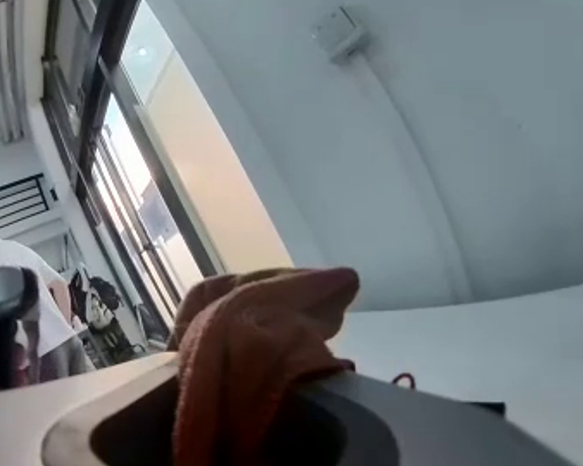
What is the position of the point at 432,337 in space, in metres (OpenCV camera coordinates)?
(0.212, 0.150, 0.371)

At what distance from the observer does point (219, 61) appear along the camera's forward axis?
0.56 metres

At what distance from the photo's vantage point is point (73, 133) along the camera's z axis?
195.9cm

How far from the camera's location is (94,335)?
2.35 m

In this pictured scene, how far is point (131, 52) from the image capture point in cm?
123.3

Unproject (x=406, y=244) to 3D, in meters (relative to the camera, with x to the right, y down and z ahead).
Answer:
(0.223, 0.022, 0.514)

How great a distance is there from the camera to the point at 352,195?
0.54m

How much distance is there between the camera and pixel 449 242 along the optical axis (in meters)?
0.47

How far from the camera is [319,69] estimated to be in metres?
0.46

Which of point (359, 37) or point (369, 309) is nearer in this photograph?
point (359, 37)

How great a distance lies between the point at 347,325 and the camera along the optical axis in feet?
1.71

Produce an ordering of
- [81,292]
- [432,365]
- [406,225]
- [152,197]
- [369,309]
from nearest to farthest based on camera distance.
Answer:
[432,365]
[406,225]
[369,309]
[152,197]
[81,292]

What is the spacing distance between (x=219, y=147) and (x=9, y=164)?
4454mm

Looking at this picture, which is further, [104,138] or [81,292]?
[81,292]

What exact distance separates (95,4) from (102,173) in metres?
1.47

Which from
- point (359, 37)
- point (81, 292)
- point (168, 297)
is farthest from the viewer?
point (81, 292)

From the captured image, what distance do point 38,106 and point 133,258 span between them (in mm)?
3096

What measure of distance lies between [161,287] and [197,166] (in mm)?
1239

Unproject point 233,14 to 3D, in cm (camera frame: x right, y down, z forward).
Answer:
(-10.3, -50.2, 48.3)

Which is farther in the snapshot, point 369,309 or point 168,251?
point 168,251

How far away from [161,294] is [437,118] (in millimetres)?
2200

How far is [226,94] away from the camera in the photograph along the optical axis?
579 mm

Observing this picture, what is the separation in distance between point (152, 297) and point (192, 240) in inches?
50.98
